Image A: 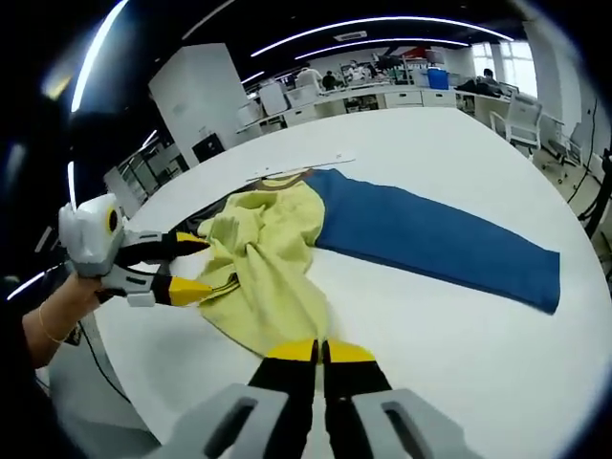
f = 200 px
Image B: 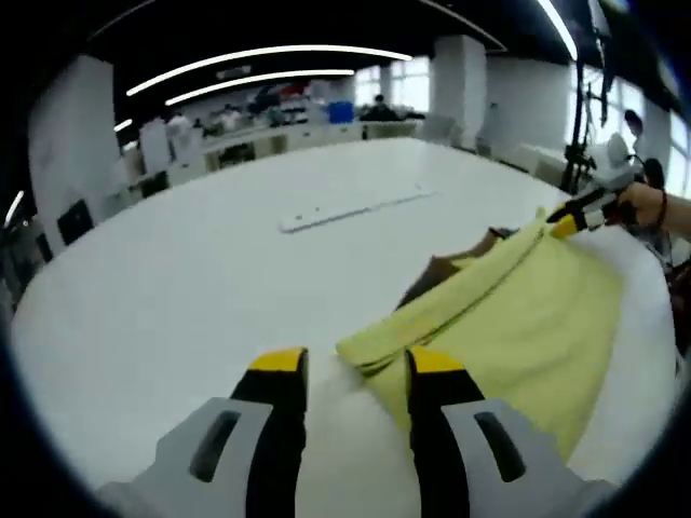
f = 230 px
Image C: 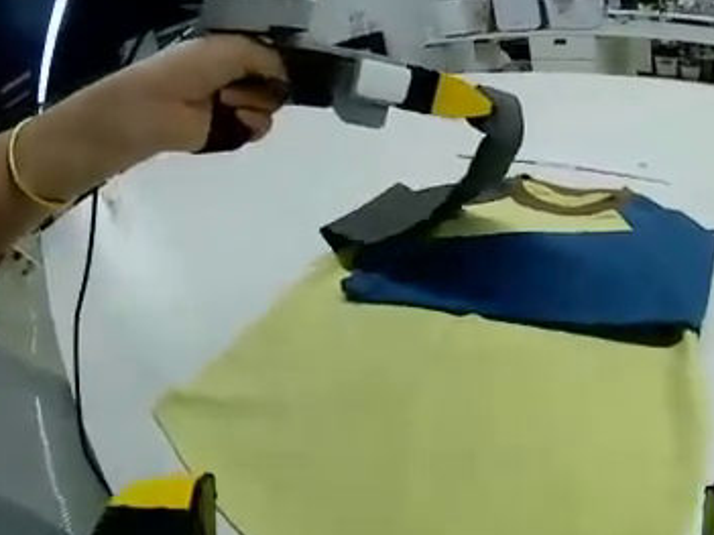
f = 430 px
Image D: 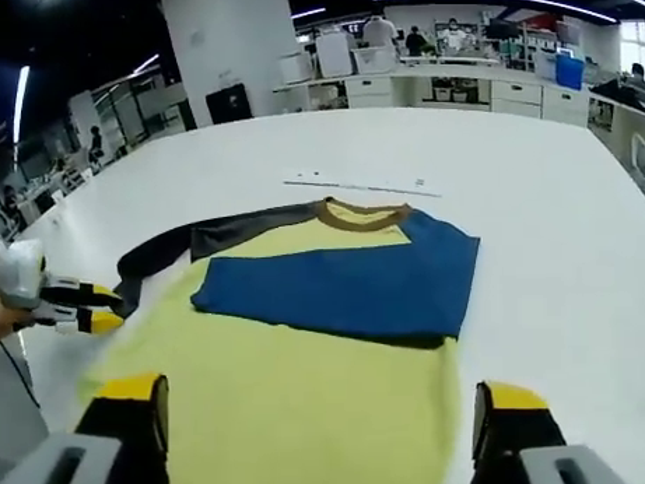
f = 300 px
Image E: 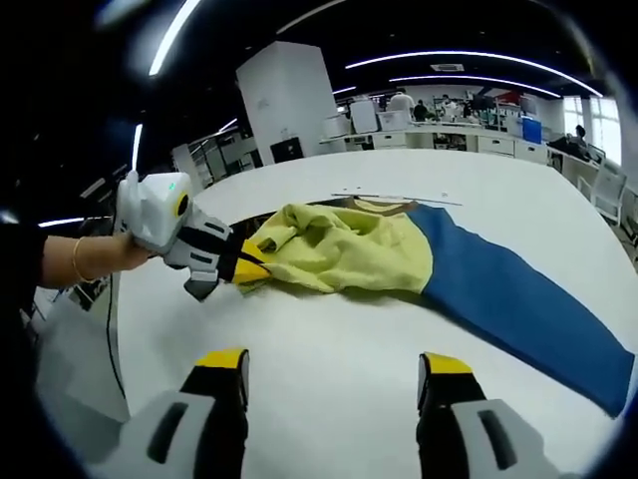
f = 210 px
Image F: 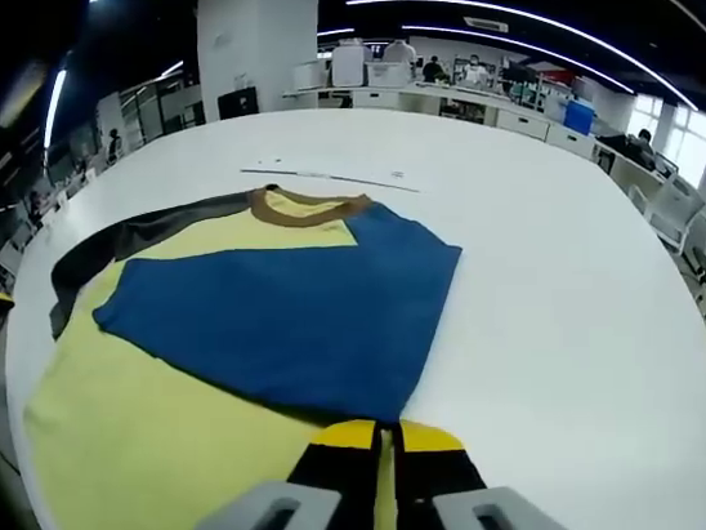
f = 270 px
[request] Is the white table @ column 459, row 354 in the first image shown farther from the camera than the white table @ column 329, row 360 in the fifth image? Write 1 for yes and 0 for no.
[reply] 0
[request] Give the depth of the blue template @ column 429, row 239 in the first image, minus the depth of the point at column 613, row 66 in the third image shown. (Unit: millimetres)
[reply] -1816 mm
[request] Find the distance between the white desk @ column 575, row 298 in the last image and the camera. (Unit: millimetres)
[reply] 165 mm
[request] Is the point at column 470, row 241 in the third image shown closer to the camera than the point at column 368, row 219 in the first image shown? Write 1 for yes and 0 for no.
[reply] 0
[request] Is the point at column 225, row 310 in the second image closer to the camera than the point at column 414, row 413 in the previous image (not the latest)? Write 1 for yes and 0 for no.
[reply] 0
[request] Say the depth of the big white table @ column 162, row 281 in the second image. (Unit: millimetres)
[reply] 217 mm
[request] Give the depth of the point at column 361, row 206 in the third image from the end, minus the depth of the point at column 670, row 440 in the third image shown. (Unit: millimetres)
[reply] 263 mm
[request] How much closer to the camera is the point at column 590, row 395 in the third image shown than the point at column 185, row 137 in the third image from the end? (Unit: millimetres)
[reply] 1137 mm
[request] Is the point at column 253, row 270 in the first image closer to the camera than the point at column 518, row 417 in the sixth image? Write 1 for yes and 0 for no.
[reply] 0
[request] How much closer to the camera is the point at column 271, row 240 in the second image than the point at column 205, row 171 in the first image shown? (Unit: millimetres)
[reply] 606 mm
